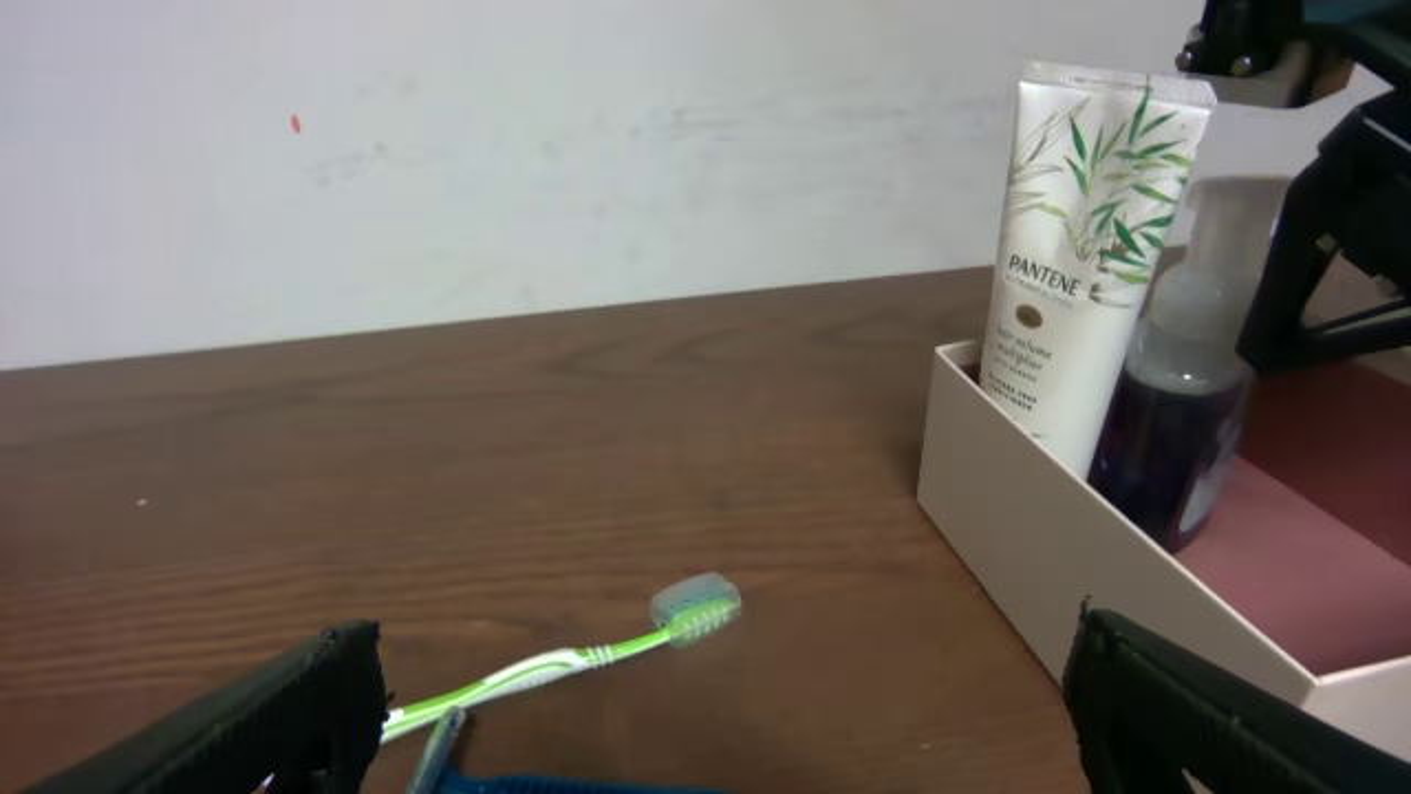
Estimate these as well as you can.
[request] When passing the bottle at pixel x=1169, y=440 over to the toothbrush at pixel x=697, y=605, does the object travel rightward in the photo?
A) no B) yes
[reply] A)
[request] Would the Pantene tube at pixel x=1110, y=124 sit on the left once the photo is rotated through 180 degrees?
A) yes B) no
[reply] A)
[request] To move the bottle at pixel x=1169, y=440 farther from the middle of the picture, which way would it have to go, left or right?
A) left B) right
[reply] B)
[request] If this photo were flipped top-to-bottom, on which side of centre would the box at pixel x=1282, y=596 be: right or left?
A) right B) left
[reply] A)
